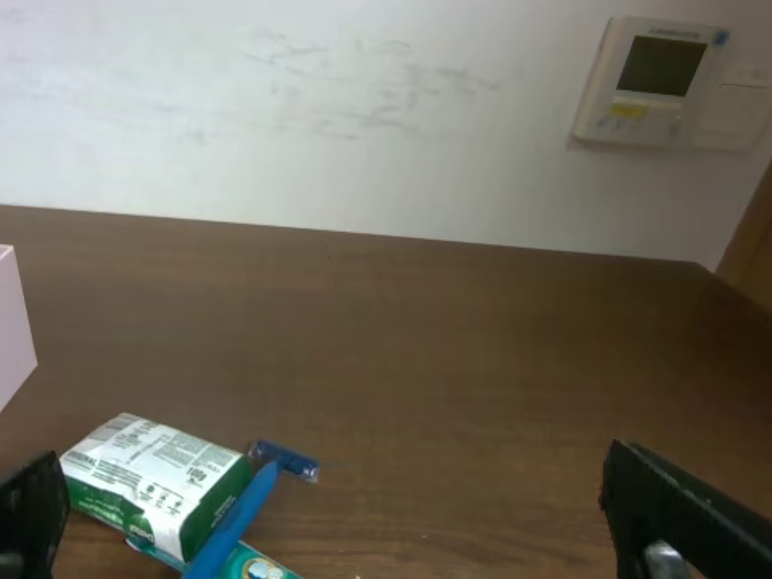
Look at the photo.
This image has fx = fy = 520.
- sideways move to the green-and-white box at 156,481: left: 7.6 centimetres
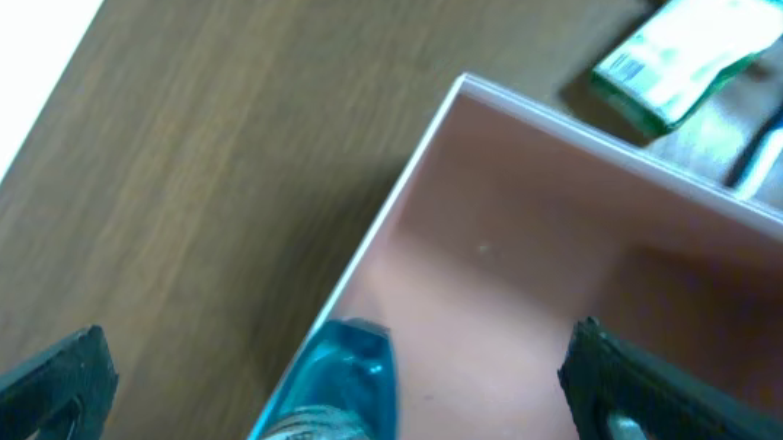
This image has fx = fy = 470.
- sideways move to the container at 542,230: right: 11.7 centimetres
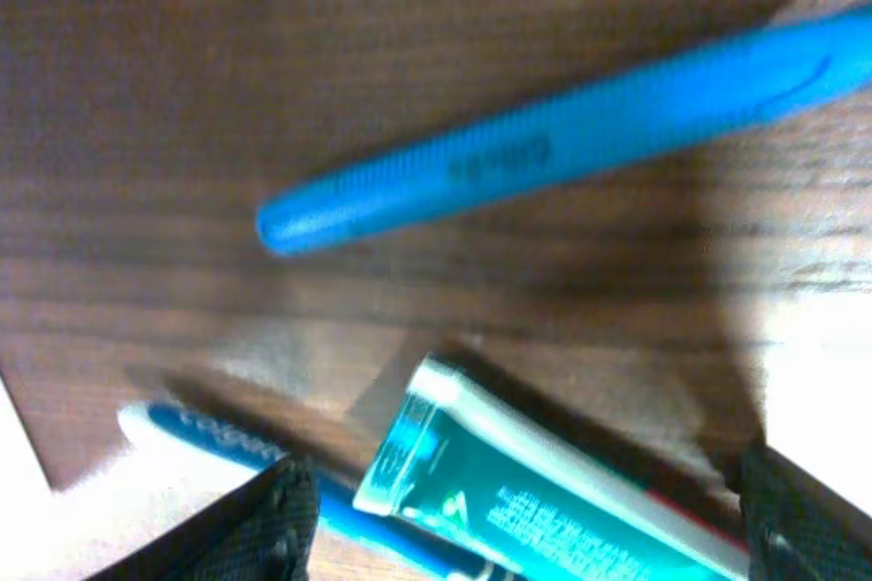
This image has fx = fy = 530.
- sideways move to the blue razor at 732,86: right: 2.6 centimetres
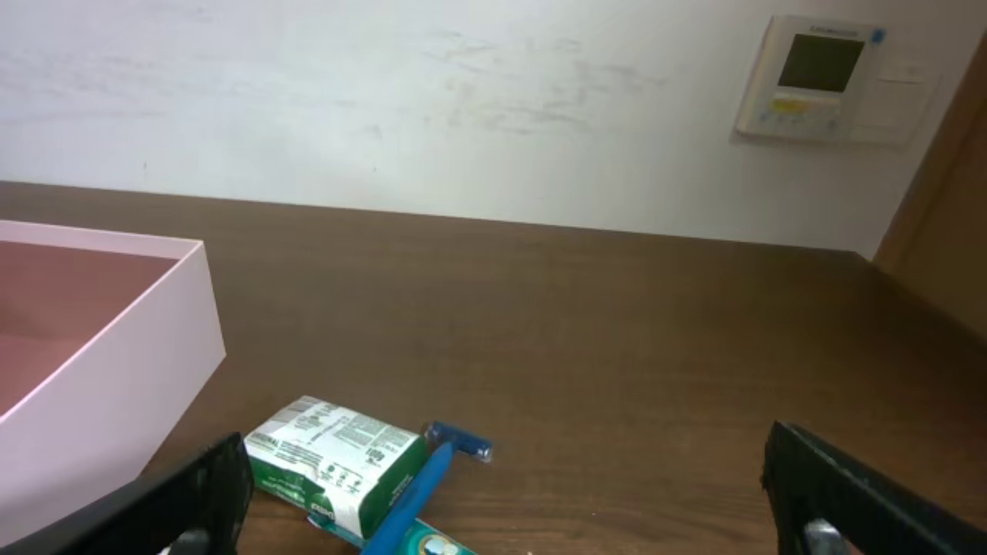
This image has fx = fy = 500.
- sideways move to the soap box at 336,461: left: 7.6 centimetres
